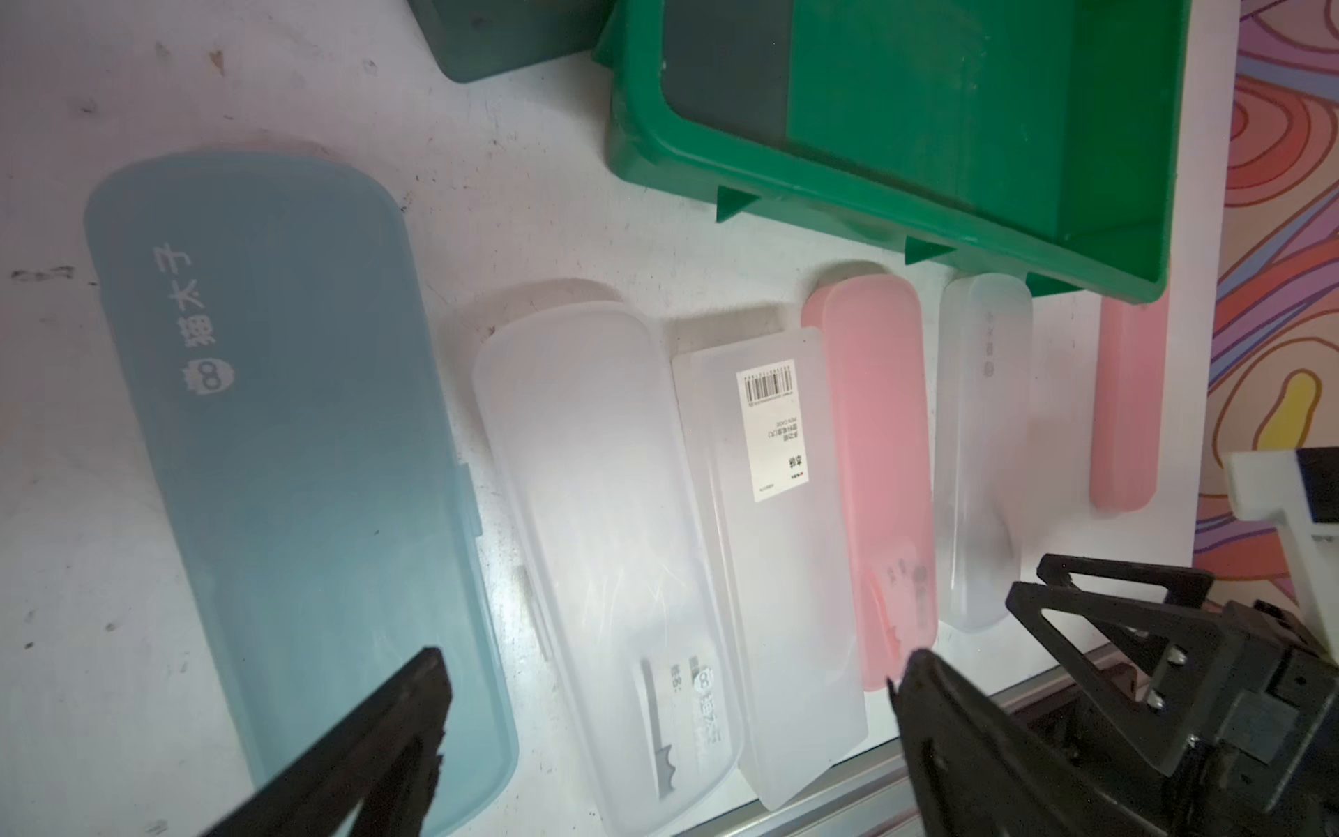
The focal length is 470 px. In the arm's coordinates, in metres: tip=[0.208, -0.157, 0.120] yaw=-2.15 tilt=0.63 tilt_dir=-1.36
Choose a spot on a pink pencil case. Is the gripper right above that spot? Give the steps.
Pink pencil case: at (867, 312)
Spot straight below the gripper: (554, 539)
Gap right in the picture ≈ 0.163 m
Gap up in the picture ≈ 0.093 m
Picture right, in the arm's axes = (cos(yaw), sin(yaw)) = (cos(-2.15), sin(-2.15)) = (-0.547, -0.837)
Picture up, in the arm's axes = (-sin(yaw), cos(yaw)) = (0.837, -0.547)
Move = gap right × picture right + gap up × picture up = 0.163 × (-0.547, -0.837) + 0.093 × (0.837, -0.547) = (-0.011, -0.187) m
Goal = tip + move = (0.208, -0.157) + (-0.011, -0.187) = (0.197, -0.344) m
Length of the move = √((-0.011)² + (-0.187)²) = 0.187 m
Lined up (within 0.02 m)? 0.187 ≥ 0.02, so no
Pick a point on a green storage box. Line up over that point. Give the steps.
Green storage box: at (955, 132)
Spot straight below the gripper: (554, 539)
Gap right in the picture ≈ 0.248 m
Gap up in the picture ≈ 0.203 m
Picture right, in the arm's axes = (cos(yaw), sin(yaw)) = (cos(-2.15), sin(-2.15)) = (-0.547, -0.837)
Picture up, in the arm's axes = (-sin(yaw), cos(yaw)) = (0.837, -0.547)
Move = gap right × picture right + gap up × picture up = 0.248 × (-0.547, -0.837) + 0.203 × (0.837, -0.547) = (0.034, -0.319) m
Goal = tip + move = (0.208, -0.157) + (0.034, -0.319) = (0.242, -0.476) m
Length of the move = √(0.034² + (-0.319)²) = 0.321 m
Already lined up (within 0.02 m)? 0.321 ≥ 0.02, so no
